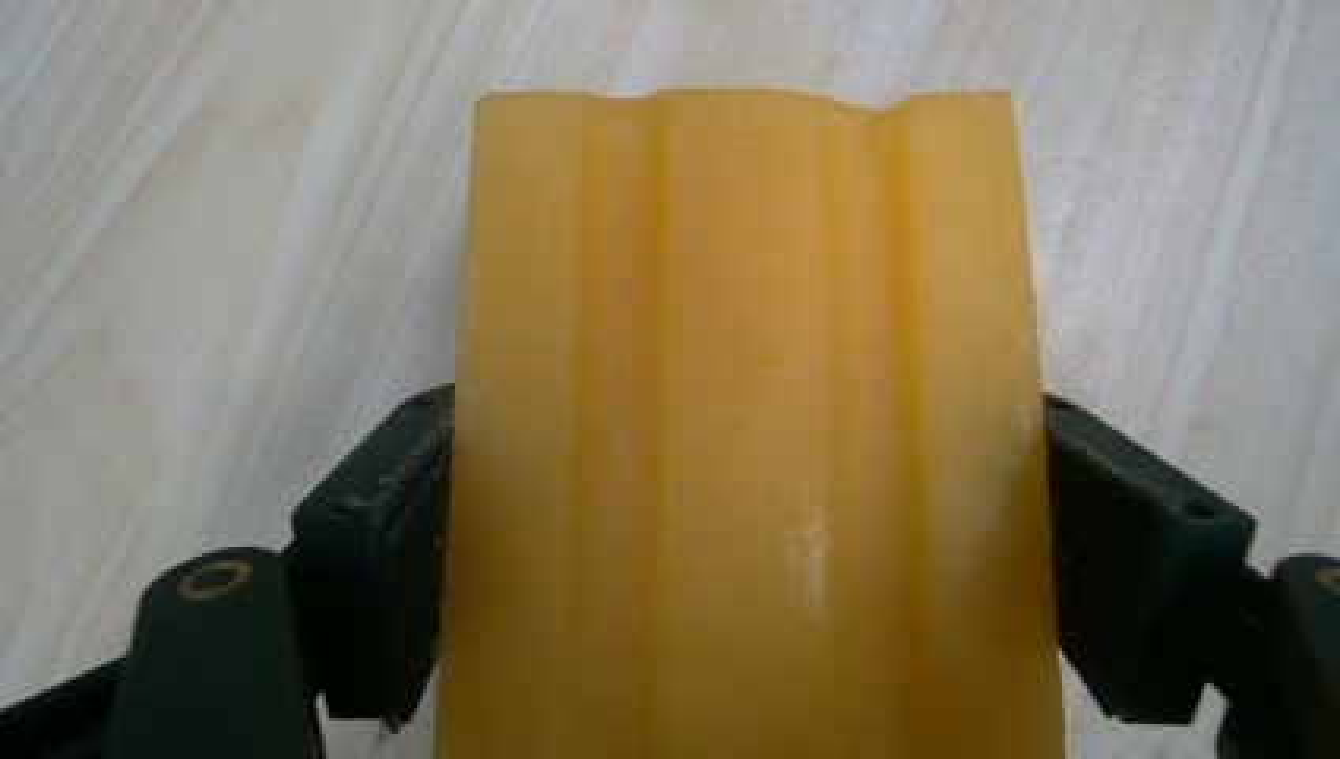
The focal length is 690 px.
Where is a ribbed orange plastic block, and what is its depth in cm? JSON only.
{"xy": [744, 441], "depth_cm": 7.1}
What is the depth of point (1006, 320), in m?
0.074
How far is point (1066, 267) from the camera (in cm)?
11.4
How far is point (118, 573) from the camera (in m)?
0.114
